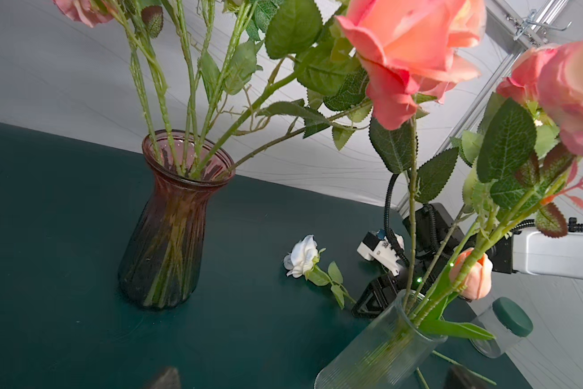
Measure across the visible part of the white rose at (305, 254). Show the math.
Real size ≈ 7.0 cm
Edge pixels: (287, 269), (316, 246)
Apparent size = sqrt((316 - 287)^2 + (269 - 246)^2) = 37 px
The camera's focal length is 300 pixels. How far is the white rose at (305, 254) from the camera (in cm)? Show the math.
Distance = focal length * real size / apparent size = 300 * 7.0 / 37 = 56.8 cm
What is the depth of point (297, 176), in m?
0.820
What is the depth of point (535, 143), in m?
0.185
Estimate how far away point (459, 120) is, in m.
0.920
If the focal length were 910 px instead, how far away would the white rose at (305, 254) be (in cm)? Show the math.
Distance = focal length * real size / apparent size = 910 * 7.0 / 37 = 172.2 cm
